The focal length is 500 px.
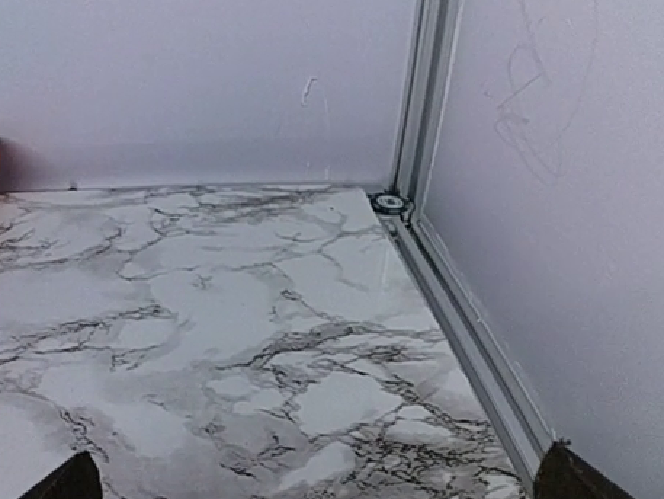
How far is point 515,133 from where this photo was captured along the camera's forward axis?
349 millimetres

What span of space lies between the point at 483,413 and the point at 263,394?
12.1cm

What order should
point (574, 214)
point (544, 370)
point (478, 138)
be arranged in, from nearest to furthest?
point (574, 214) < point (544, 370) < point (478, 138)

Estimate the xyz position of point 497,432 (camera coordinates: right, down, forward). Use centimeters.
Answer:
(9.0, 9.9, 25.0)

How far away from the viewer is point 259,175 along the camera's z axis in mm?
496

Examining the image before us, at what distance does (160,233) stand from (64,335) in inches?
5.06

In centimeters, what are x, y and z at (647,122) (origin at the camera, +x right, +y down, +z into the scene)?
(16.6, -6.5, 22.1)

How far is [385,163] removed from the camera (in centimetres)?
52.1

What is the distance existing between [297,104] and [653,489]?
424 mm

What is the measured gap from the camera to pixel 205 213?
0.414 m

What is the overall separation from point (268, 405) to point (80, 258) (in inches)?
7.49

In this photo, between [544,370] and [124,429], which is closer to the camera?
[124,429]

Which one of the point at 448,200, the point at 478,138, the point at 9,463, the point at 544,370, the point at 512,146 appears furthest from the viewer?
the point at 448,200

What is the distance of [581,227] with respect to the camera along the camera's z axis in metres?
0.281

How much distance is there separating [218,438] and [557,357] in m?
0.217

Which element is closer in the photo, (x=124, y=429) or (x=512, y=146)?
(x=124, y=429)

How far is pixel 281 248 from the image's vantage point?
1.246 feet

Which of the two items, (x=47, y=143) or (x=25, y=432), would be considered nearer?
(x=25, y=432)

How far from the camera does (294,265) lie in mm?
363

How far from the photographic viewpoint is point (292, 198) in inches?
17.69

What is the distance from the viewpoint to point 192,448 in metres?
0.223

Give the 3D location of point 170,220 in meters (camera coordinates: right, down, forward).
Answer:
(-0.132, -0.024, 0.397)

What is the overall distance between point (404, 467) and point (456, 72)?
0.348 metres
